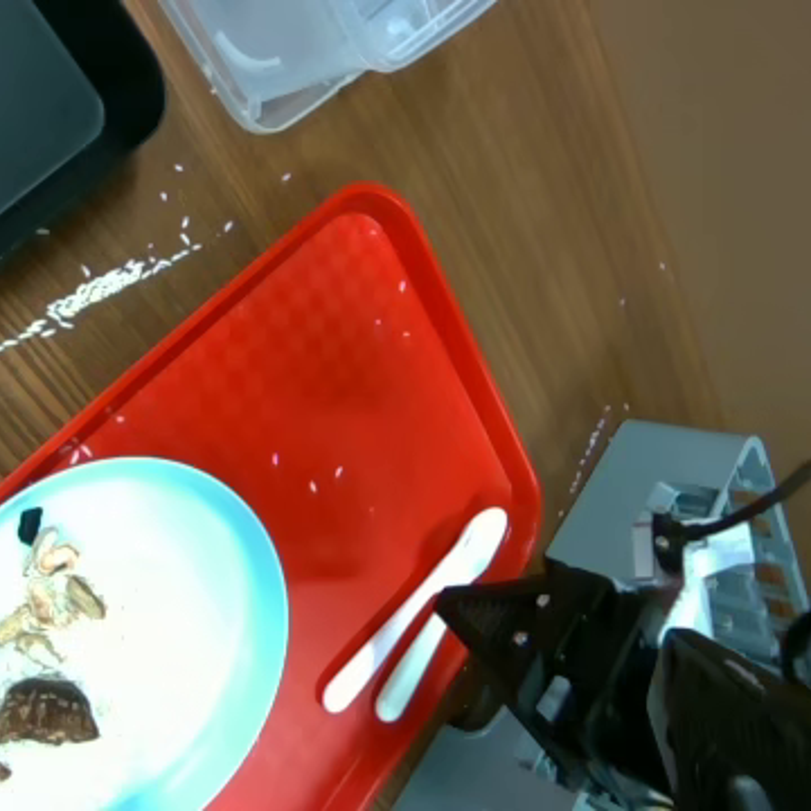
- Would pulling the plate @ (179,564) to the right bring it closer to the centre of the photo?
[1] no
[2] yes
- 2
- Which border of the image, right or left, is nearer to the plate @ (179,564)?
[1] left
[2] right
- 1
